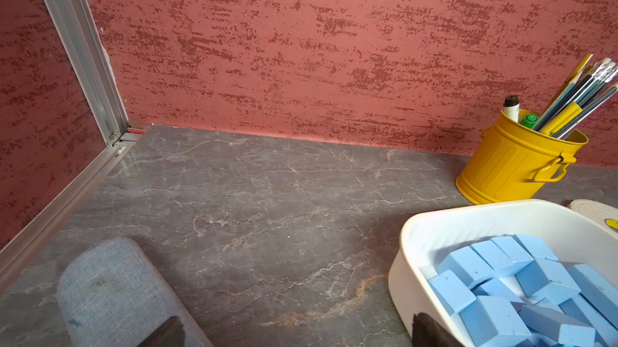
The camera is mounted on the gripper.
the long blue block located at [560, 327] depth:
18.0cm
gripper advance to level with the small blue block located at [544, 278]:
10.7cm
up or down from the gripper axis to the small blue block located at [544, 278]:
down
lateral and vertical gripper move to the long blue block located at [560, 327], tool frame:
right by 20.4cm, down by 8.0cm
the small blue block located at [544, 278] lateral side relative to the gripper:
right
